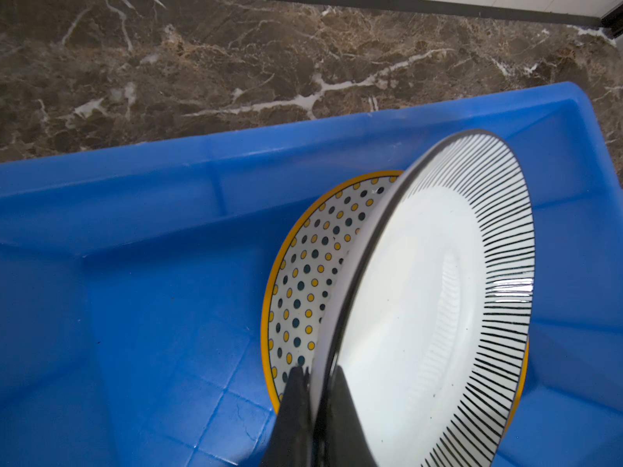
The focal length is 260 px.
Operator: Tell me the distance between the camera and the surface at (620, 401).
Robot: approx. 7.6 inches
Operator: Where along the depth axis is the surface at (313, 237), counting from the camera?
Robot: approx. 6.6 inches
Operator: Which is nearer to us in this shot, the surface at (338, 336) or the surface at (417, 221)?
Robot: the surface at (338, 336)
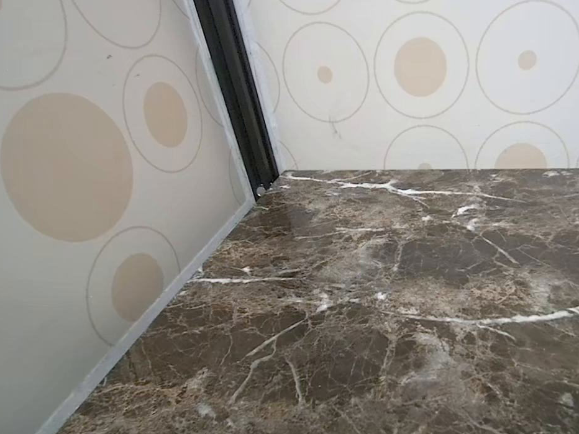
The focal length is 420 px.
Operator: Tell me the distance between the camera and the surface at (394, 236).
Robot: approx. 14.1 inches
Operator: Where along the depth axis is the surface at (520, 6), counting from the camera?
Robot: approx. 14.8 inches
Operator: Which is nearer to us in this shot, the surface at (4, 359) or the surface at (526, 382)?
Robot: the surface at (526, 382)
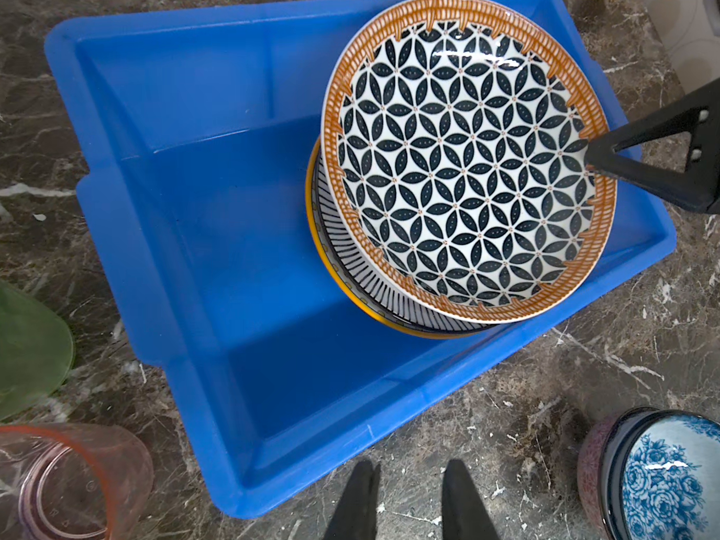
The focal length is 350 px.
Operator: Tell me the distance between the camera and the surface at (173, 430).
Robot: approx. 9.9 inches
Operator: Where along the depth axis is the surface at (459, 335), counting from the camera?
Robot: approx. 10.0 inches
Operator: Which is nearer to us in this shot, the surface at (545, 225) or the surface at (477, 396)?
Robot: the surface at (545, 225)
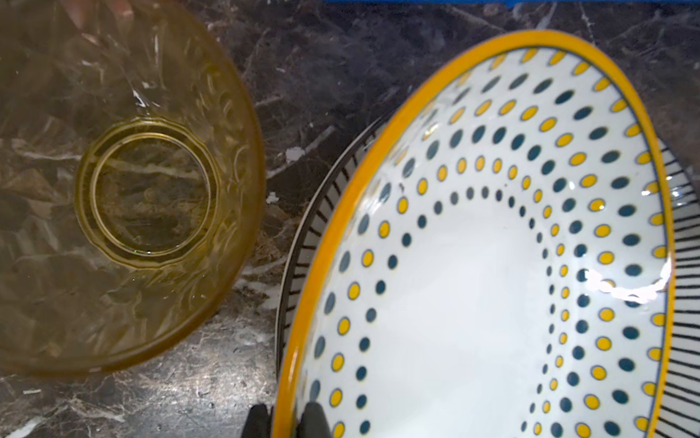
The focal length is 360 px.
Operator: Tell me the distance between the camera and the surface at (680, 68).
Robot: approx. 10.0 inches
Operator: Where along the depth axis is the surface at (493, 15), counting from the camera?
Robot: approx. 8.3 inches
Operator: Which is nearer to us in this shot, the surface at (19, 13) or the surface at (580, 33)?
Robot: the surface at (19, 13)
